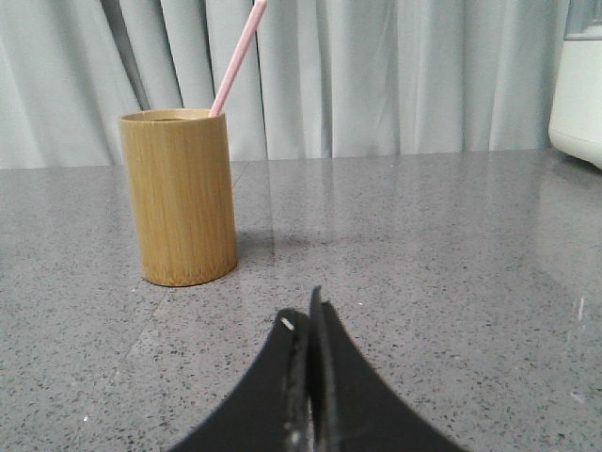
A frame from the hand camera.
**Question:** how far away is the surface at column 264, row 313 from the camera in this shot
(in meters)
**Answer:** Around 0.326 m.

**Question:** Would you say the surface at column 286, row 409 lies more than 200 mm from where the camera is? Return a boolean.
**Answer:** false

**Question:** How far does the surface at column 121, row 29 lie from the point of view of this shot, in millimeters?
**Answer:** About 716 mm.

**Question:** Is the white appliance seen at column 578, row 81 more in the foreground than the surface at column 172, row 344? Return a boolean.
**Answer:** false

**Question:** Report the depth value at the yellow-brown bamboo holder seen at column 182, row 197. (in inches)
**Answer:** It's about 13.6 in away.

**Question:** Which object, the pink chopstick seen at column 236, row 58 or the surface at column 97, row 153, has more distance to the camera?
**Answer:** Farther: the surface at column 97, row 153

